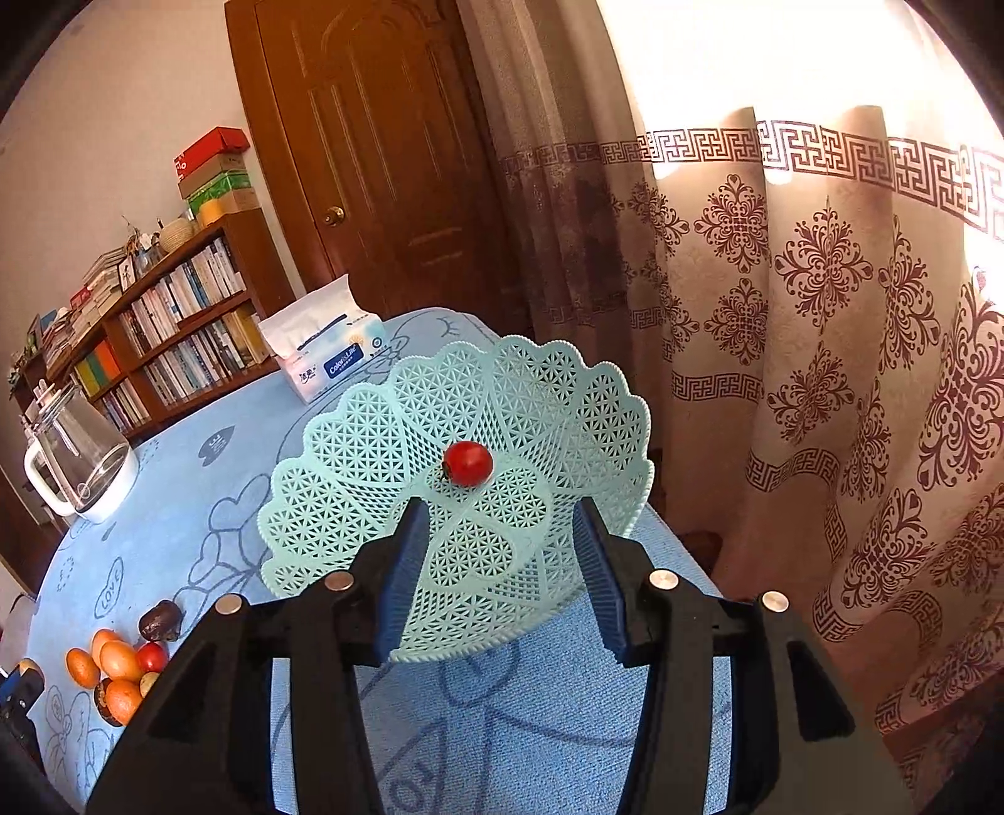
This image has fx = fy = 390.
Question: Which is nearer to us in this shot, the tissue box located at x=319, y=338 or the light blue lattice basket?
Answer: the light blue lattice basket

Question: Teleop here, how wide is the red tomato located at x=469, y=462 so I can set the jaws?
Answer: 1.2 inches

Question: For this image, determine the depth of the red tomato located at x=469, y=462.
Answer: 9.0 inches

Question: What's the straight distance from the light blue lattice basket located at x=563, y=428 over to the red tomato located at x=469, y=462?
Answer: 2.4 inches

